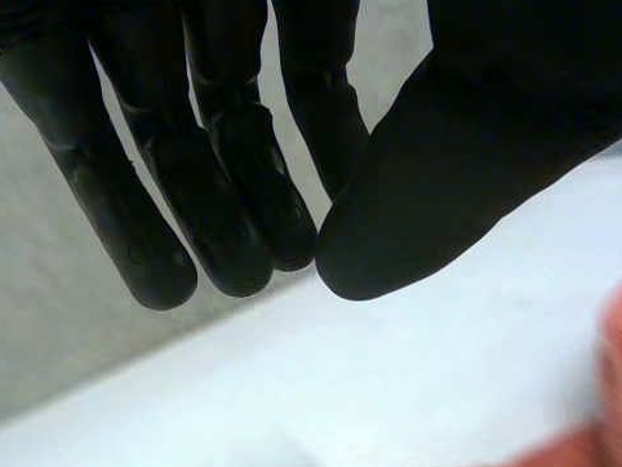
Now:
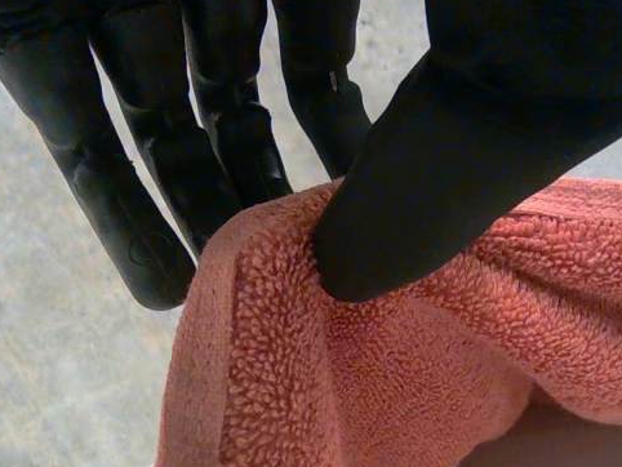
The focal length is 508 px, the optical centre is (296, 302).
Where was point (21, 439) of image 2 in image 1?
out of view
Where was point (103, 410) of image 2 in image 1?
out of view
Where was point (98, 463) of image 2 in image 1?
out of view
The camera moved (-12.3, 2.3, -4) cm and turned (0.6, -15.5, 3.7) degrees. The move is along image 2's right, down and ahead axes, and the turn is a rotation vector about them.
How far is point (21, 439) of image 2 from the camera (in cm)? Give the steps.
Match in image 1: out of view, so can't triangulate
Estimated depth ≈ 62.7 cm
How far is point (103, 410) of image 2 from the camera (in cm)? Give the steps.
Match in image 1: out of view, so can't triangulate
Estimated depth ≈ 64.0 cm
